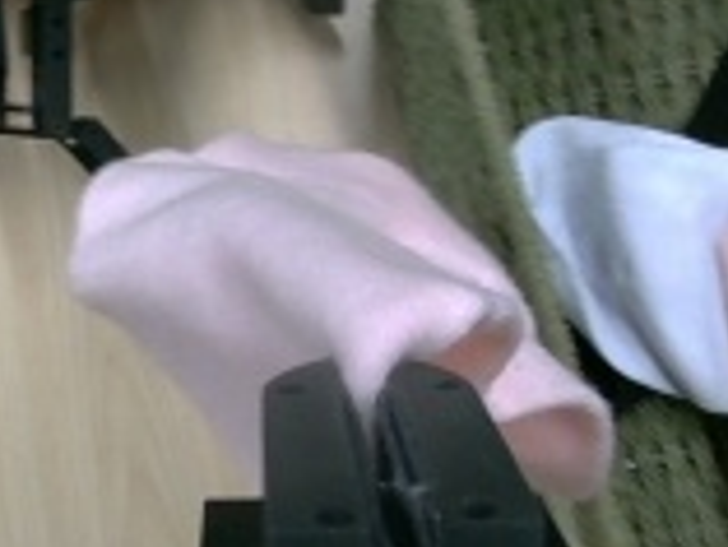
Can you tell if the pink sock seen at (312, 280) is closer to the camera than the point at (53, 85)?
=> yes
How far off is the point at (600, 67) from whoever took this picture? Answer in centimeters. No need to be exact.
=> It's roughly 38 centimeters from the lens.
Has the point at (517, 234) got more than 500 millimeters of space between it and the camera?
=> no
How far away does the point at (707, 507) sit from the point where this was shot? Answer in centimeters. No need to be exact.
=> It's about 33 centimeters away.
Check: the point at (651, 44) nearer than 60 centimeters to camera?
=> yes
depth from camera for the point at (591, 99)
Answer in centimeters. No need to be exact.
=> Approximately 37 centimeters.
